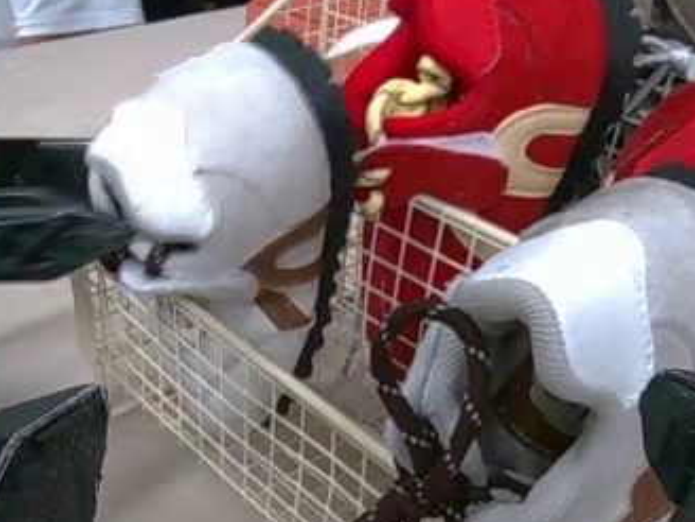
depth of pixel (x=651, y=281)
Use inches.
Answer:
Approximately 6.2 inches.
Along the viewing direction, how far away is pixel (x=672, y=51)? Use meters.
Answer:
Somewhere near 0.252 meters.
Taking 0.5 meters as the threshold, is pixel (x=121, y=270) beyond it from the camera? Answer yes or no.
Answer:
No.
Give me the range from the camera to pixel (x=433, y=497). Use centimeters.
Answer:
17.5 centimeters.
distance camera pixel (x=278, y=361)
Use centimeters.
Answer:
Maybe 26.9 centimeters.
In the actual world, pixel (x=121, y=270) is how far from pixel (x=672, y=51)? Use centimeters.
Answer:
Best guess: 17.8 centimeters.
